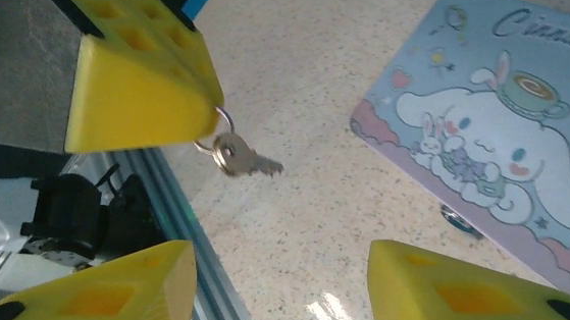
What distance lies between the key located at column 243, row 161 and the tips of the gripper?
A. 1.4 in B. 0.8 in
A.
